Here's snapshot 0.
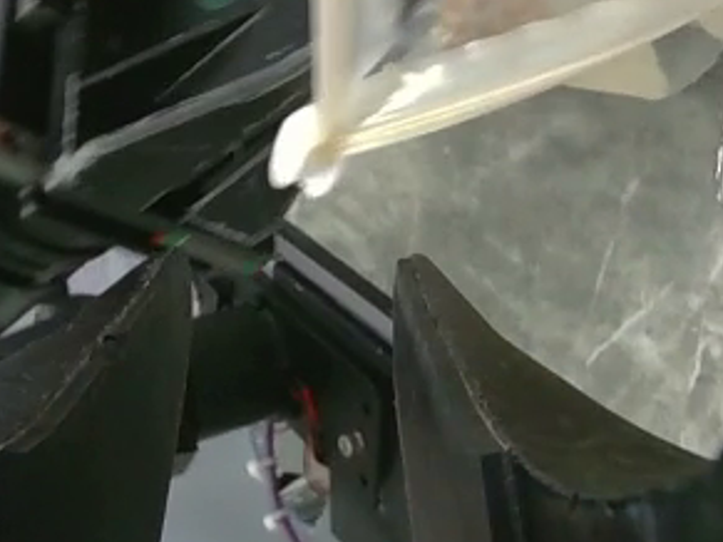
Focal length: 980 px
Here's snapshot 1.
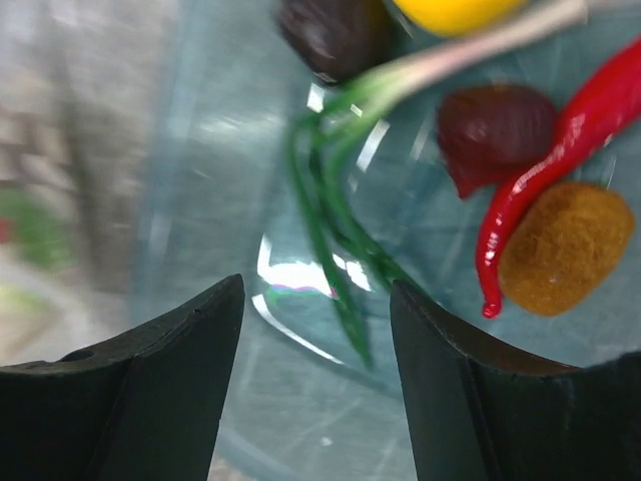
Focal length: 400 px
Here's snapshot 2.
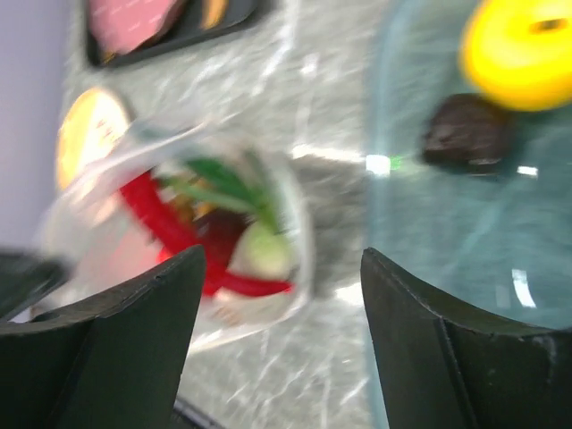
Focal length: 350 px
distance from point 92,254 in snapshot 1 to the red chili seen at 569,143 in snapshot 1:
36.4 cm.
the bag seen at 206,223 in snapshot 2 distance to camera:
26.4 cm.
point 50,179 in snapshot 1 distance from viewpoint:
33.8 cm.
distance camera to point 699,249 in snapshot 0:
28.9 cm.
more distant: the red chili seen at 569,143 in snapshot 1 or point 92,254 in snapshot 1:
Point 92,254 in snapshot 1.
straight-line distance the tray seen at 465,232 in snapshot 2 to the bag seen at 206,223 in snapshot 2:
20.1 cm.
